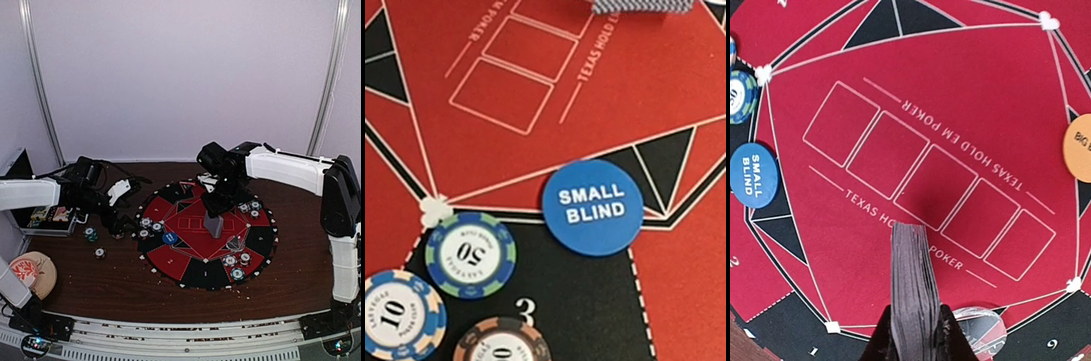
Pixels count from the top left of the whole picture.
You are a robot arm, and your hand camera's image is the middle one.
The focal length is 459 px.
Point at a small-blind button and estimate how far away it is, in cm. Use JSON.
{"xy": [593, 207], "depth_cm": 21.1}
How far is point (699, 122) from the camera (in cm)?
23.3
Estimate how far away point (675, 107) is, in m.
0.236
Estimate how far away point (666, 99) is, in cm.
23.8
